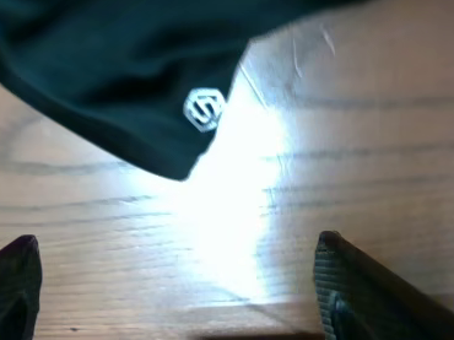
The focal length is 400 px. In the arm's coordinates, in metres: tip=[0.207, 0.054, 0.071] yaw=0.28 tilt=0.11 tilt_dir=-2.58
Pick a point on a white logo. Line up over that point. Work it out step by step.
White logo: pixel (204, 107)
Spot straight below the gripper: (194, 127)
Gap right in the picture: about 0.003 m
Gap up in the picture: about 0.007 m
Picture right, in the arm's axes = (cos(yaw), sin(yaw)) = (cos(0.28), sin(0.28)) = (0.961, 0.276)
Picture up, in the arm's axes = (-sin(yaw), cos(yaw)) = (-0.276, 0.961)
Move = gap right * picture right + gap up * picture up = 0.003 * (0.961, 0.276) + 0.007 * (-0.276, 0.961) = (0.001, 0.008) m
Target = tip + move = (0.207, 0.054) + (0.001, 0.008) = (0.208, 0.062) m
Distance to move = sqrt(0.001^2 + 0.008^2) = 0.008 m
Lined up to begin with (within 0.02 m)? 0.008 < 0.02, so yes
